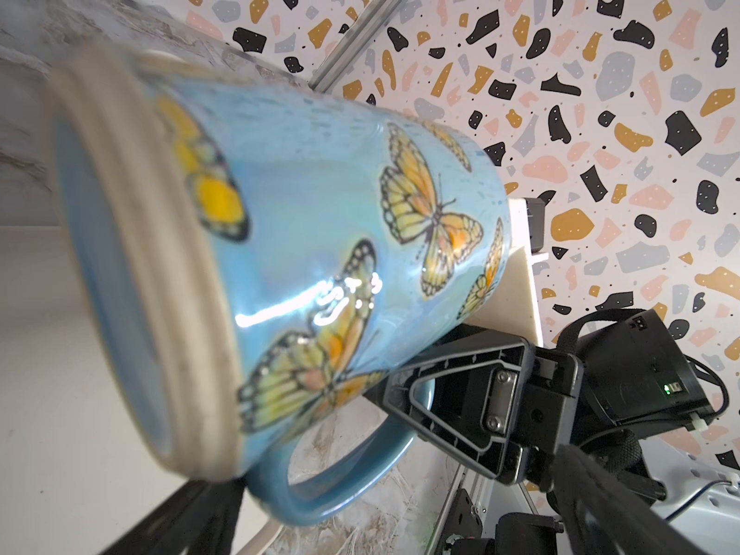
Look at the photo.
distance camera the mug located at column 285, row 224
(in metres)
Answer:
I'd estimate 0.052 m.
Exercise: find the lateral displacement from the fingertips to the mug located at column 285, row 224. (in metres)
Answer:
For the mug located at column 285, row 224: 0.020 m left.
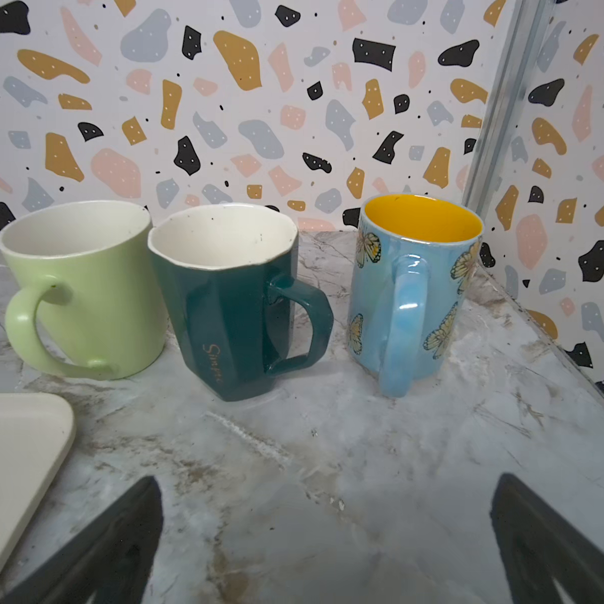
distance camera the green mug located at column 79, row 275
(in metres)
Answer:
I'd estimate 0.192 m.
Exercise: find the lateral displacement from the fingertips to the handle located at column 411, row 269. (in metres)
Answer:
For the handle located at column 411, row 269: 0.047 m right.
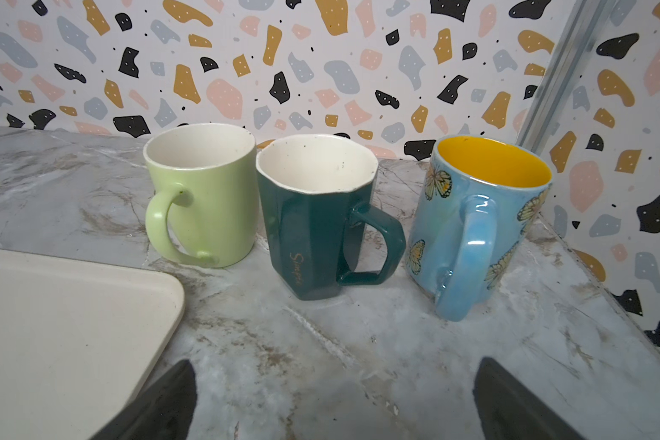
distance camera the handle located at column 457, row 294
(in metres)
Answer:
I'd estimate 0.183 m.
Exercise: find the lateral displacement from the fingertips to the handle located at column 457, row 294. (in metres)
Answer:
For the handle located at column 457, row 294: 0.076 m right.
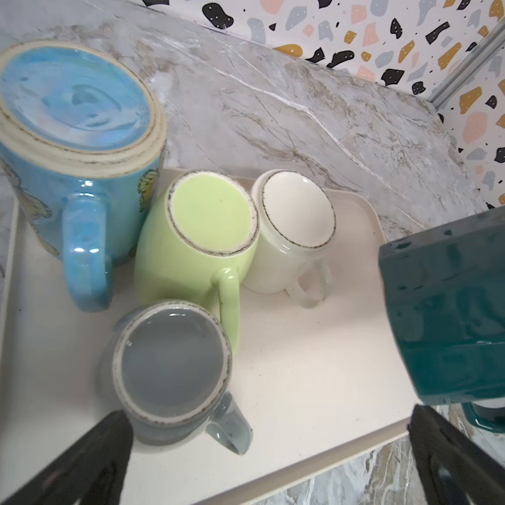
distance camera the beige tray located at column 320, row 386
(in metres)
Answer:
I'd estimate 0.268 m.
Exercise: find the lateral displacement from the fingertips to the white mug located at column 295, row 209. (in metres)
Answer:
For the white mug located at column 295, row 209: 0.018 m right.
